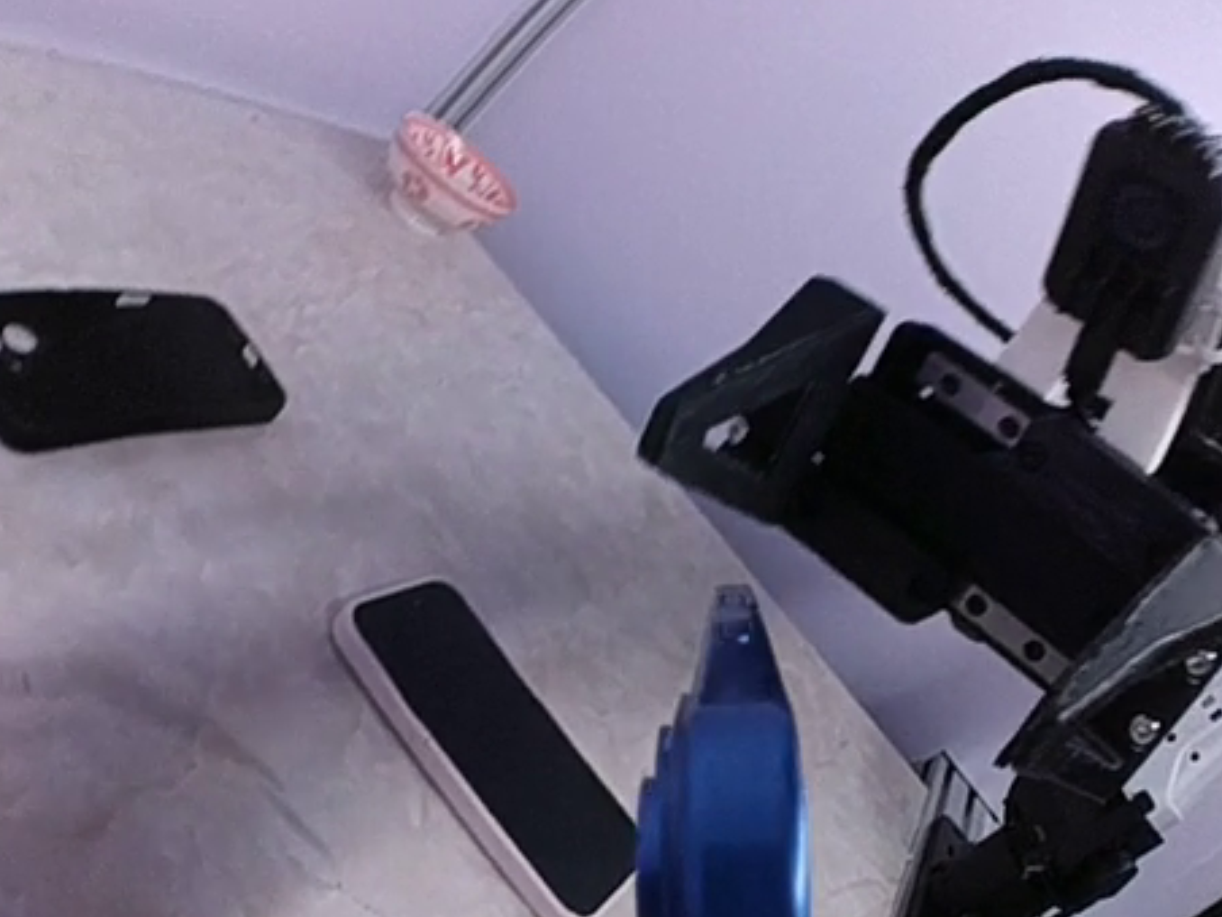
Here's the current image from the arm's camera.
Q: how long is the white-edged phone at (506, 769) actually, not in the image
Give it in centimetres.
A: 14.9 centimetres.
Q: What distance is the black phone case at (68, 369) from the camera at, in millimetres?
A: 289 millimetres.
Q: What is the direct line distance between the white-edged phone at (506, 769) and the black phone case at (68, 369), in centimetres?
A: 23.0 centimetres.
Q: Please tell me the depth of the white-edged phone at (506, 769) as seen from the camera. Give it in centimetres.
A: 35.0 centimetres.
